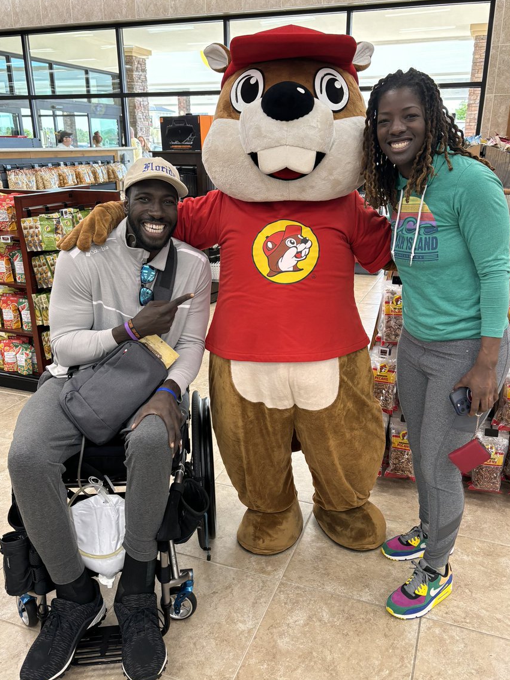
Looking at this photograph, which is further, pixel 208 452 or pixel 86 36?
pixel 86 36

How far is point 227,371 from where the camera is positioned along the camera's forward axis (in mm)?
1915

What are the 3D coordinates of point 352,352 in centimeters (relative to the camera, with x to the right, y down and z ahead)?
(34, 4, 192)

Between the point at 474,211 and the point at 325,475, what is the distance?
1063 millimetres

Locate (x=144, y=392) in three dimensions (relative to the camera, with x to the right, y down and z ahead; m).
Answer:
(-0.33, 0.16, 1.68)

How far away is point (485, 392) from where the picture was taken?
4.92 ft

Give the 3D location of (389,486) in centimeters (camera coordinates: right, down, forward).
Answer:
(63, 68, 258)

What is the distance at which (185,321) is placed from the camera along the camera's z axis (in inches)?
75.0

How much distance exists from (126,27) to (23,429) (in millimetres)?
8578

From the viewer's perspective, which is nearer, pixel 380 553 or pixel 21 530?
pixel 21 530

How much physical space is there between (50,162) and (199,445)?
4763mm

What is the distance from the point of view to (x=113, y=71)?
29.2 ft

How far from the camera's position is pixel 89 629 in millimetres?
1679

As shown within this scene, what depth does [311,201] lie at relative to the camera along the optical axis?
1.81 m

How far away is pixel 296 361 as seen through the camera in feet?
5.93

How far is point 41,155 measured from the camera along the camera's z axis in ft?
19.3

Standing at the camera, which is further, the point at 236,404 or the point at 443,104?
the point at 236,404

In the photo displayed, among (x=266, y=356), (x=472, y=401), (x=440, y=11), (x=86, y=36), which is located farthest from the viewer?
(x=86, y=36)

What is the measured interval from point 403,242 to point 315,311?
1.21ft

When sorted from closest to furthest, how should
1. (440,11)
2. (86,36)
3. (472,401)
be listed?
(472,401)
(440,11)
(86,36)

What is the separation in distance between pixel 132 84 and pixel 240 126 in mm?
8161

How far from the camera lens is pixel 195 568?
205 centimetres

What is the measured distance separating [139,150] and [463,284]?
25.5ft
